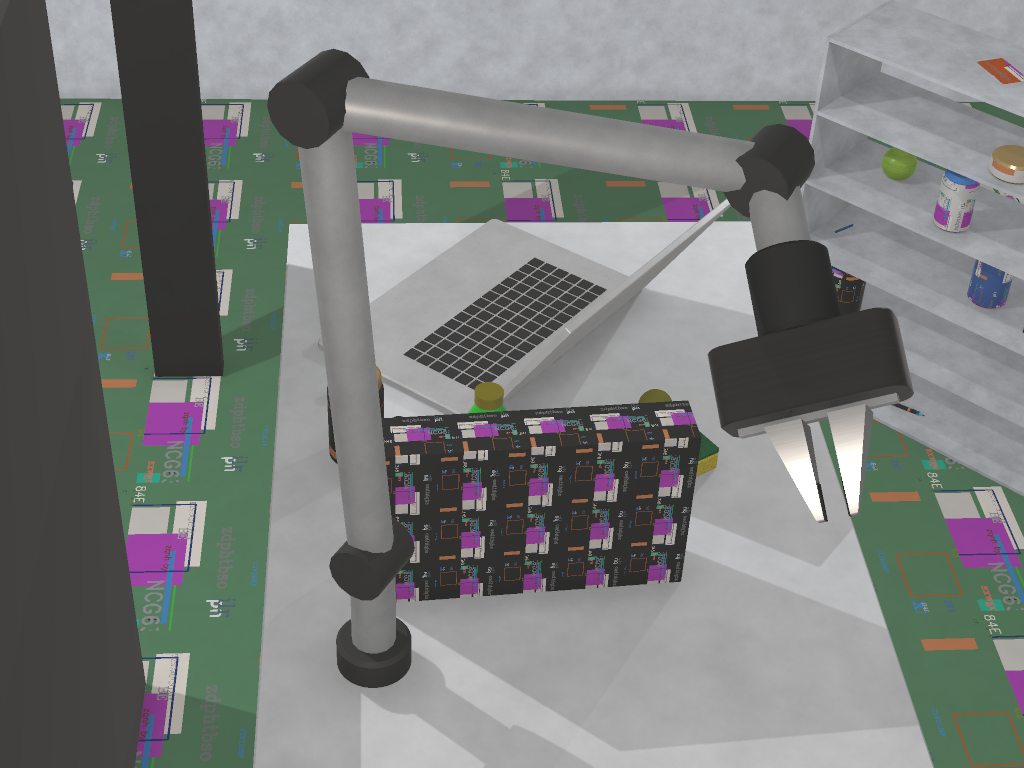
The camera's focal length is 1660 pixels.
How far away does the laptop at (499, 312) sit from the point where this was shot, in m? 2.02 meters.
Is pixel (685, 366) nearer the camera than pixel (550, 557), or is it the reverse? Pixel (550, 557).
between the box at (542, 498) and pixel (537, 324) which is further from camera Pixel (537, 324).
